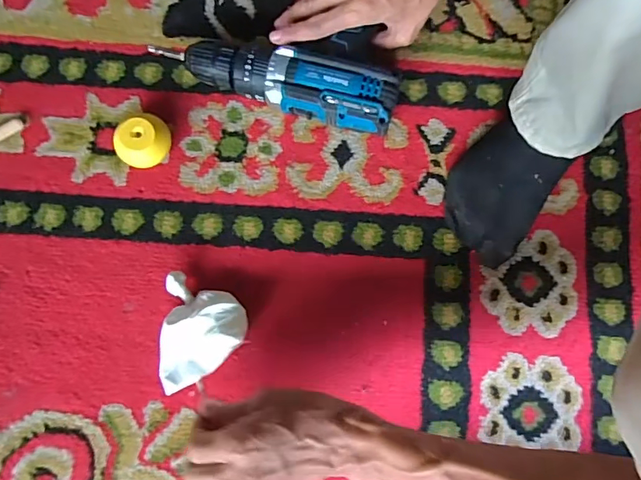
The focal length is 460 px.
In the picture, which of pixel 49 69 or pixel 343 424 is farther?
pixel 49 69

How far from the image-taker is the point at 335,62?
1.305 ft

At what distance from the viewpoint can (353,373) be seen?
16.02 inches

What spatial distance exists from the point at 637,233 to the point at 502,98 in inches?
7.12

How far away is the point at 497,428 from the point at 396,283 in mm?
154

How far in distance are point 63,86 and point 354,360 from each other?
1.254 ft

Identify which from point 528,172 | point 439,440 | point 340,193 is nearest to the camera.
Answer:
point 439,440

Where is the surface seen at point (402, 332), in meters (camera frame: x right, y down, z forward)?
(0.075, 0.083, 0.413)

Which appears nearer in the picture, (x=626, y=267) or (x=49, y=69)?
(x=626, y=267)

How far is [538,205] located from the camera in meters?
0.396

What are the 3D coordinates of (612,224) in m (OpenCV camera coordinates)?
(0.277, -0.015, 0.425)

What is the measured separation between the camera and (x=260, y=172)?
1.443ft

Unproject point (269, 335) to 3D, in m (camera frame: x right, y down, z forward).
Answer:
(-0.044, 0.085, 0.409)

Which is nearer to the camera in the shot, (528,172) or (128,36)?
(528,172)

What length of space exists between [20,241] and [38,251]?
19mm

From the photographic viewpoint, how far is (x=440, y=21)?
46.3 cm

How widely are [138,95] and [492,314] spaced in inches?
15.61

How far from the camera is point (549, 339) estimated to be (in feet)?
1.343

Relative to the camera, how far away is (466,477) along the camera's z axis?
0.286 meters

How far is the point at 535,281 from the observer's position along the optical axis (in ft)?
1.371

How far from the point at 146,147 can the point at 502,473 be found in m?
0.376

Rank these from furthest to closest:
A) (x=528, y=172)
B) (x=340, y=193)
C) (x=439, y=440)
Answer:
(x=340, y=193), (x=528, y=172), (x=439, y=440)

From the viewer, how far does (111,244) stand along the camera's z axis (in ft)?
1.412
